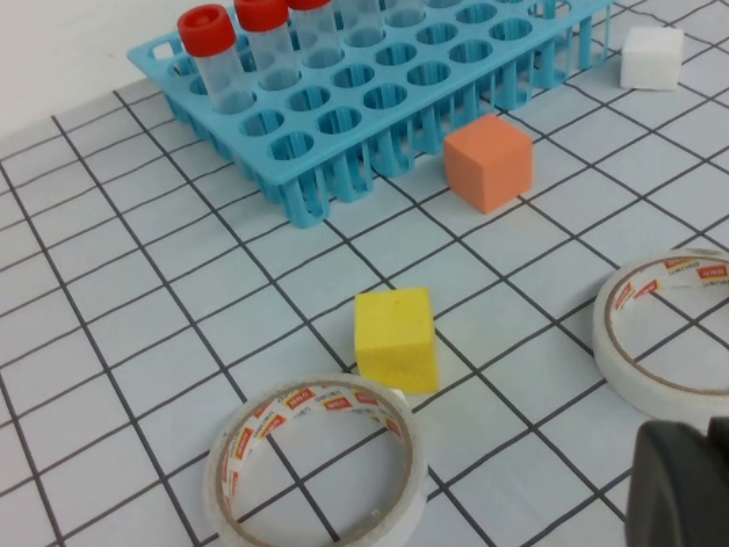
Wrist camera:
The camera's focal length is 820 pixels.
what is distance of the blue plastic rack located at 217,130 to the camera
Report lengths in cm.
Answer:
47.5 cm
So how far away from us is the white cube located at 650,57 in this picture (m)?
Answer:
0.517 m
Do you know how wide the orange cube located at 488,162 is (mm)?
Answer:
54 mm
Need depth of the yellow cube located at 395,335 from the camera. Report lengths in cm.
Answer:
35.8 cm
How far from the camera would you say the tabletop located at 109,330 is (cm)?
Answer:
43.7 cm
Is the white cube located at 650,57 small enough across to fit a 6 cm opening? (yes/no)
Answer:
yes
